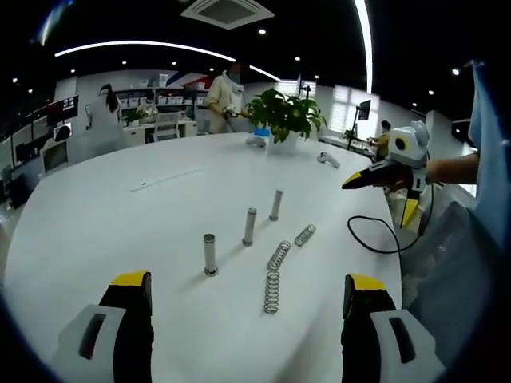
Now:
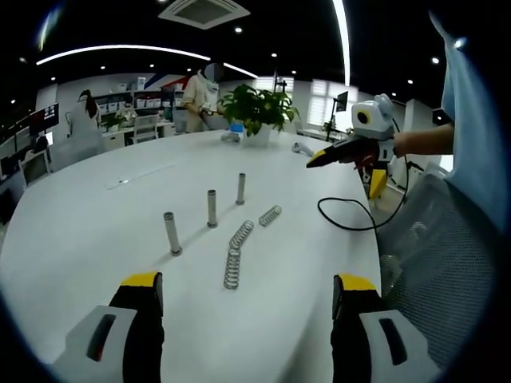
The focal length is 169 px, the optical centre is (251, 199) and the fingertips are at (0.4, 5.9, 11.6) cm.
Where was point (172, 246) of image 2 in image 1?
[207, 265]
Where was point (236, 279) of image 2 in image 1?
[275, 304]
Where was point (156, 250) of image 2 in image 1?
[189, 269]
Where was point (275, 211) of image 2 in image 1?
[309, 230]
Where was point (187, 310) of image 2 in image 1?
[226, 335]
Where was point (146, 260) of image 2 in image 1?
[178, 278]
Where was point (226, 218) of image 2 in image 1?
[261, 235]
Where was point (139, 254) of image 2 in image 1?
[169, 270]
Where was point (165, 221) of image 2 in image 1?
[205, 243]
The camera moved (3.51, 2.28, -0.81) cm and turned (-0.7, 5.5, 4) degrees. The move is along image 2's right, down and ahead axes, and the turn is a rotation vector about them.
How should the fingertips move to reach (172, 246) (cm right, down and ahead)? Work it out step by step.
Match in image 1: (207, 265)
Lens distortion: too large to triangulate
Estimated depth ~ 18.4 cm
Right of the camera ~ -9.5 cm
Down from the camera ~ 5.8 cm
Offset = (right, down, depth) - fingertips = (-9.5, 5.8, 18.4) - (0.4, 5.9, 11.6) = (-9.9, -0.1, 6.8) cm
Between the fingers? no
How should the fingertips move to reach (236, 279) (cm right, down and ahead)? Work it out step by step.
Match in image 1: (275, 304)
Lens distortion: too large to triangulate
Estimated depth ~ 16.9 cm
Right of the camera ~ -1.6 cm
Down from the camera ~ 8.8 cm
Offset = (right, down, depth) - fingertips = (-1.6, 8.8, 16.9) - (0.4, 5.9, 11.6) = (-2.0, 2.9, 5.3) cm
Between the fingers? no
